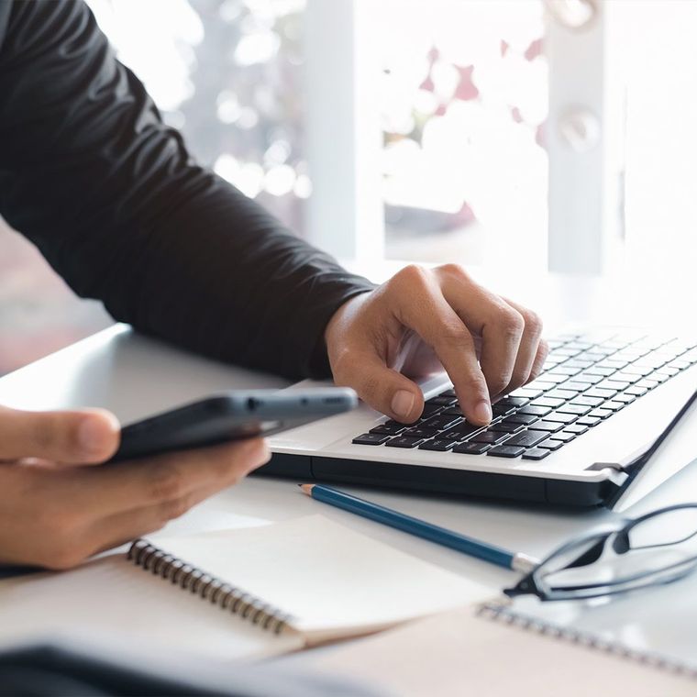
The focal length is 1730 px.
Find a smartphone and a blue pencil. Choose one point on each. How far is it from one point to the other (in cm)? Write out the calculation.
Smartphone: at (230, 418), depth ≈ 81.5 cm
Blue pencil: at (421, 528), depth ≈ 96.2 cm
Gap across the image ≈ 11.4 cm
Depth gap = 96.2 − 81.5 = 14.7 cm
Straight-line distance = √(gap across the image² + depth gap²) = √(11.4² + 14.7²) = 18.6 cm
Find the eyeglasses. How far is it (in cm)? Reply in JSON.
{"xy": [631, 553], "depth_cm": 93.6}
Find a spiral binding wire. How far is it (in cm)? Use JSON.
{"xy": [207, 587], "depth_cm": 88.2}
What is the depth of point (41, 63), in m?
1.489
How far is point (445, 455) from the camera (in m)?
1.033
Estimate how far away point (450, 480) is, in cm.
101.8
